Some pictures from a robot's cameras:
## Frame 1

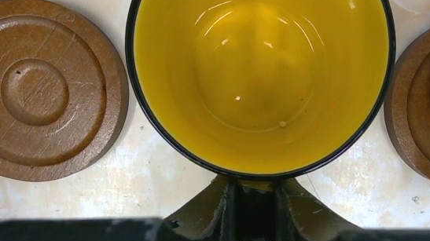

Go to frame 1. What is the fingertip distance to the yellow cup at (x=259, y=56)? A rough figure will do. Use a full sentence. The separation between the fingertips and the yellow cup at (x=259, y=56) measures 54 mm.
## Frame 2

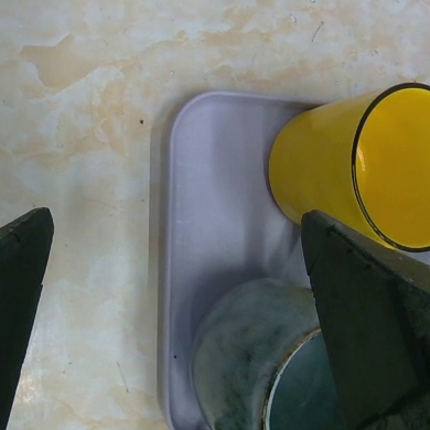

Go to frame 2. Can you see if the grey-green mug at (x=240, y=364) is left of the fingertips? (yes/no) no
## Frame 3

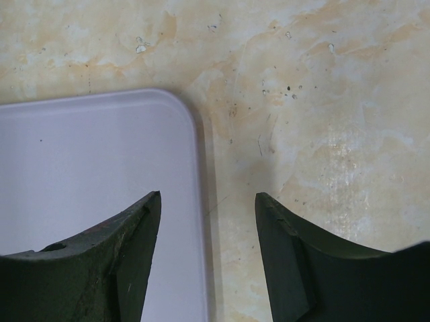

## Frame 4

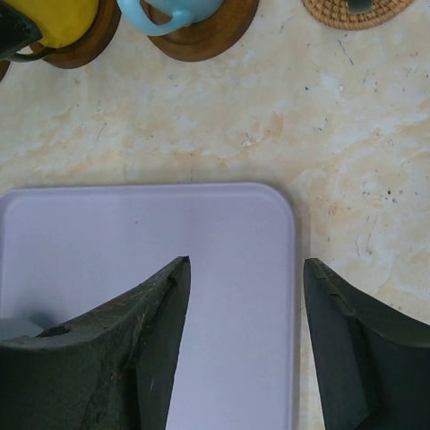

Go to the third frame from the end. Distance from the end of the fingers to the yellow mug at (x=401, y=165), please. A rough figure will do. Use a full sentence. The straight-line distance between the gripper tips and the yellow mug at (x=401, y=165) is 192 mm.
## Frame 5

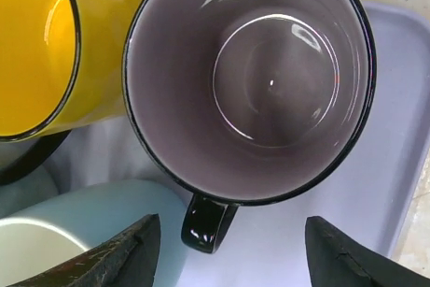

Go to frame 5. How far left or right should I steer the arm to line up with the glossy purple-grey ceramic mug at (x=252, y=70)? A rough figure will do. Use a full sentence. The left-right offset of the glossy purple-grey ceramic mug at (x=252, y=70) with respect to the end effector is 9 mm to the right.
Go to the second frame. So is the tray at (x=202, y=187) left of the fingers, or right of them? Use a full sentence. For alignment with the tray at (x=202, y=187), the direction of travel is right.
